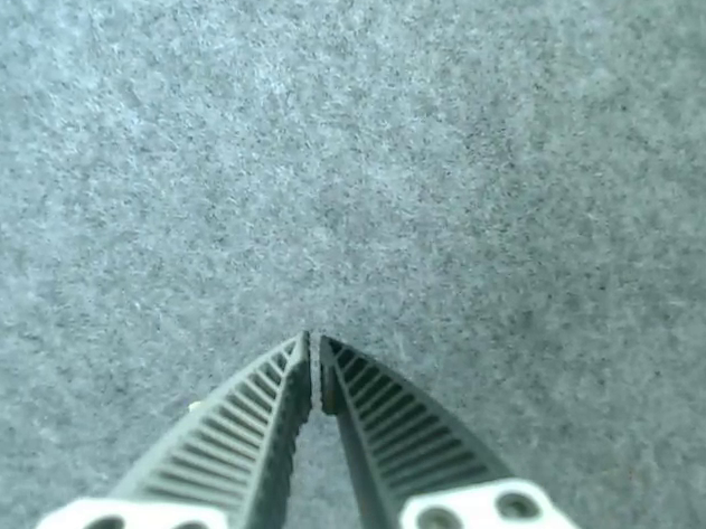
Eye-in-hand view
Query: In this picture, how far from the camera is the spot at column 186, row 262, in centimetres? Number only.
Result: 15.1
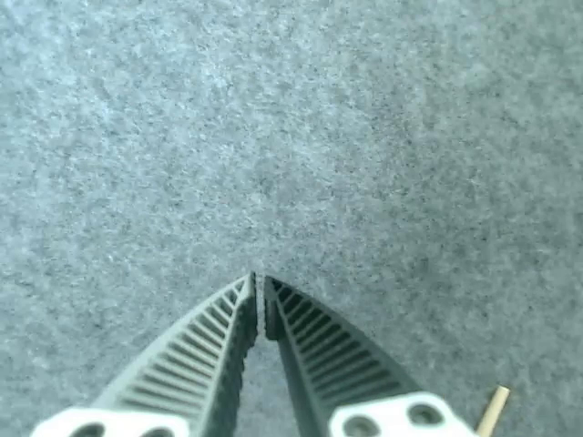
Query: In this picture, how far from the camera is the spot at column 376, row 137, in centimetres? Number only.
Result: 16.6
